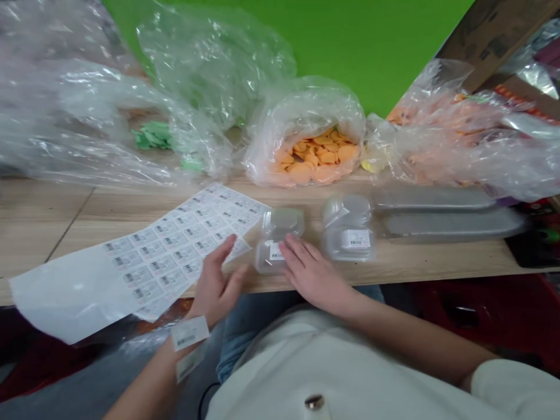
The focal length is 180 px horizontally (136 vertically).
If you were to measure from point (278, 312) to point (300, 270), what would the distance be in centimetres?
19.3

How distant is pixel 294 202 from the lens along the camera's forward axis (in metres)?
0.439

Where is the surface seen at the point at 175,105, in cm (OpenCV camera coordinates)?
(-20.5, -27.8, 40.0)

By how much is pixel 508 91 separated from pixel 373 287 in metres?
0.971

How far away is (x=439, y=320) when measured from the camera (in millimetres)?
793

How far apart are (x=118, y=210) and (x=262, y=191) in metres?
0.290

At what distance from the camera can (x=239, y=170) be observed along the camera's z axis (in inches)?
18.66

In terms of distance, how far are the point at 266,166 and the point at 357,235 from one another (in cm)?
26.7

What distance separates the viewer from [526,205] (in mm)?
412

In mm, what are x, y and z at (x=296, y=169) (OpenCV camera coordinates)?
(47, -140, 476)

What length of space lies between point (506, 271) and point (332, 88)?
0.678 metres

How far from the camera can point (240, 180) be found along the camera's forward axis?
469mm

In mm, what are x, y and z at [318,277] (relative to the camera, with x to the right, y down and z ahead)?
(59, 133, 269)

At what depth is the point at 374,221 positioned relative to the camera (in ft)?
1.219

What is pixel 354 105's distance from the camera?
334 mm

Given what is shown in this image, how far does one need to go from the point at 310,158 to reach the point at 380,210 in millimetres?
256

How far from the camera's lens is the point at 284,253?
0.306 meters

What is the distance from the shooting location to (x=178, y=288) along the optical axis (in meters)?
0.346
